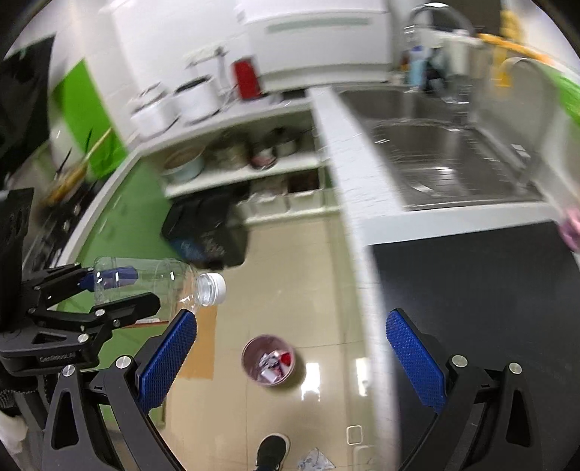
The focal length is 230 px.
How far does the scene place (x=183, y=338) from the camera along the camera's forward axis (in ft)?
0.300

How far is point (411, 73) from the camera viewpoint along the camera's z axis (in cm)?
71.5

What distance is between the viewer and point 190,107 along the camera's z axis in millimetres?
918

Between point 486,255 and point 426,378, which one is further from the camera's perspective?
point 486,255

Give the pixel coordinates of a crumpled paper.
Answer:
(314, 463)

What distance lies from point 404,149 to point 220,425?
1315 mm

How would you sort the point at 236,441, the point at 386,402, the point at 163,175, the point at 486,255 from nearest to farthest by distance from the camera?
1. the point at 386,402
2. the point at 486,255
3. the point at 236,441
4. the point at 163,175

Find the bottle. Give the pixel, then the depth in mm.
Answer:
(158, 283), 158 mm

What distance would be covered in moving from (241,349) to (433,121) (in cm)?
120.7

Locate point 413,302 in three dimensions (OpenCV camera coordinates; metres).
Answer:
(0.138, 0.072, 0.222)

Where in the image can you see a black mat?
(477,287)

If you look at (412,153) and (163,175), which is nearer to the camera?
(412,153)

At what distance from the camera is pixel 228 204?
116.4 cm

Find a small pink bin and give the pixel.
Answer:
(268, 360)

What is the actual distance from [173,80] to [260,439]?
1.903 meters

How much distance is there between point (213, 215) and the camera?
44.42 inches

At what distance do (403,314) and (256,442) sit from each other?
1.060 m

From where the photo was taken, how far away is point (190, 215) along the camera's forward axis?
116.8 centimetres

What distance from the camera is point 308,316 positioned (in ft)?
3.512

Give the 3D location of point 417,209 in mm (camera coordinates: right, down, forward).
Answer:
(191, -42, 307)

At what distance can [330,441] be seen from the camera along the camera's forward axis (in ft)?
2.140

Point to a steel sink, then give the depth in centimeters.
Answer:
(440, 156), 54.5 centimeters

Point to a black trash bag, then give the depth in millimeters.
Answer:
[207, 231], 1090 millimeters
